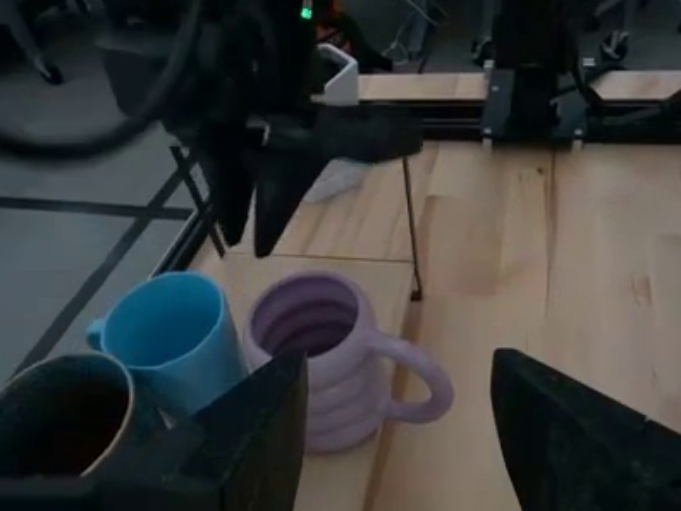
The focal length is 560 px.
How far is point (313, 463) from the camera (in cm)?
39.7
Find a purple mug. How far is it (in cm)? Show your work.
Location: (310, 319)
Opposite edges: (283, 280), (382, 420)
Size in pixels = √((382 − 283)² + (420 − 280)²) = 171 px
True size ≈ 12.3 cm
Depth = focal length × true size / size in pixels = 560 × 12.3 / 171 = 40.3 cm
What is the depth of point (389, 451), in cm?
44.4
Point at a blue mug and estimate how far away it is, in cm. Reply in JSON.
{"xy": [165, 331], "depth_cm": 42.3}
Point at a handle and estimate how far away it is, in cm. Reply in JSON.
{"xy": [391, 346], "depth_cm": 33.6}
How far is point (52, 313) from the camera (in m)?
1.959
